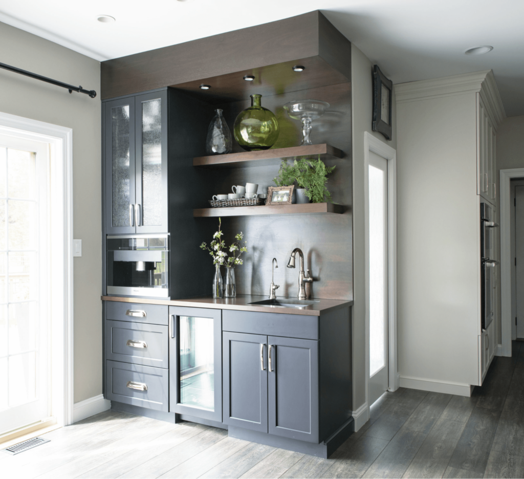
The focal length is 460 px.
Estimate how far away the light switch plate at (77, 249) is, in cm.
328.5
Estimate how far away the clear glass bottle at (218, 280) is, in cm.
336.7
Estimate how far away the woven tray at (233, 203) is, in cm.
326.6
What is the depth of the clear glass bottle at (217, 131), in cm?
336.1
